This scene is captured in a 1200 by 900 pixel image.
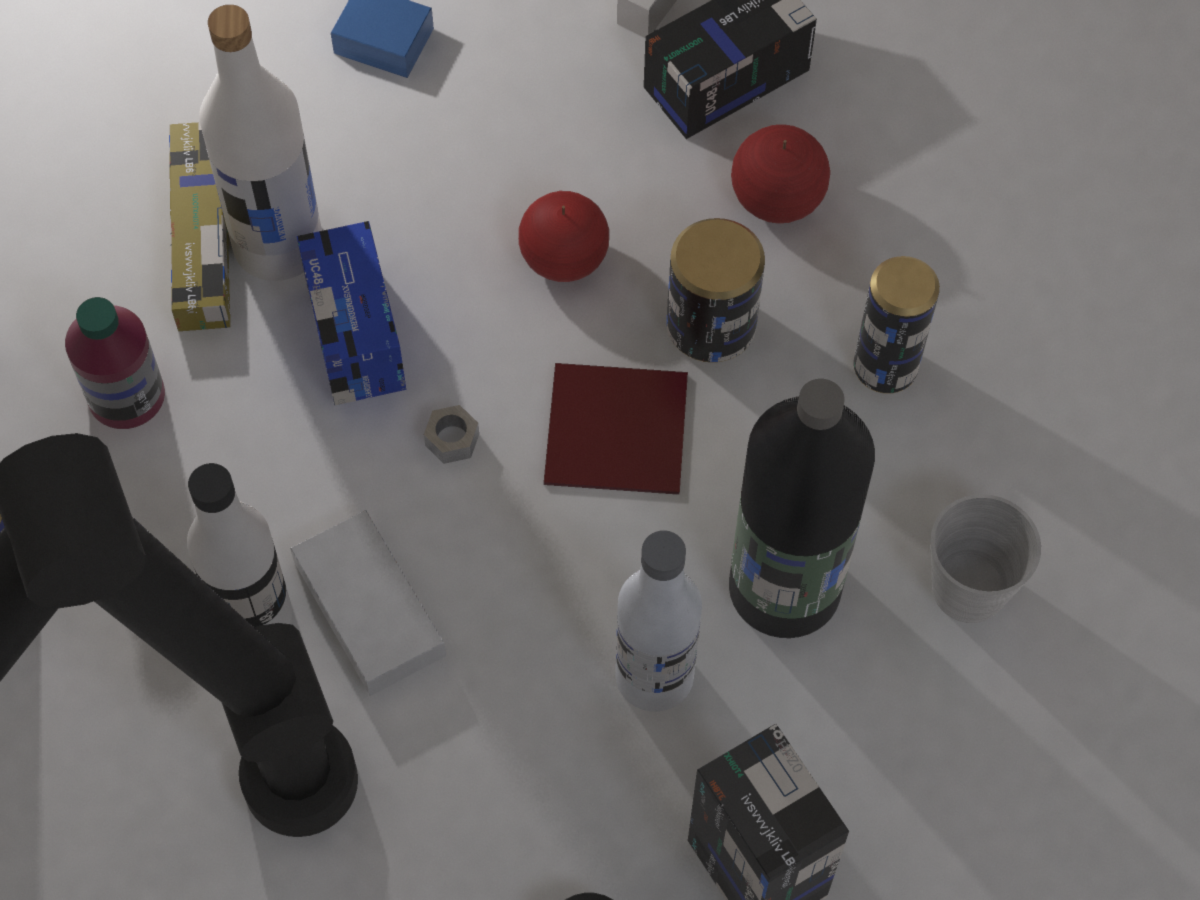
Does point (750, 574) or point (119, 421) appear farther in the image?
point (119, 421)

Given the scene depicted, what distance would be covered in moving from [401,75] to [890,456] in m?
0.547

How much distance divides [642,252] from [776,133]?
0.488 feet

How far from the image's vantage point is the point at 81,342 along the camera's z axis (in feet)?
5.813

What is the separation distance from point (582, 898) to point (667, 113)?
70.9 centimetres

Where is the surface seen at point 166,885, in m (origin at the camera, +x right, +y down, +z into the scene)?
(-0.317, 0.318, 1.693)

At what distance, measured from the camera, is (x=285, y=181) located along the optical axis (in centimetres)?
180.5

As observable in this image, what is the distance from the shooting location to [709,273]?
1801 mm

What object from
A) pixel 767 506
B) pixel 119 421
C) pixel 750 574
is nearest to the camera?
pixel 767 506

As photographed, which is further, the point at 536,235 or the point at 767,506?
the point at 536,235

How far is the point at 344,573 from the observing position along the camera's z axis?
1774 millimetres

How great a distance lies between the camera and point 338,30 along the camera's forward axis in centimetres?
200.0

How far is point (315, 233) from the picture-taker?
6.095 feet

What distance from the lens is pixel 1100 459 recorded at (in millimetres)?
1853

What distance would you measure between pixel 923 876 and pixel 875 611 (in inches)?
8.32

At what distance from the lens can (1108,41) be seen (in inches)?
80.22

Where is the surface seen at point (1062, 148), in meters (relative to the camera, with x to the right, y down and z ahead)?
(0.397, -0.258, 1.987)
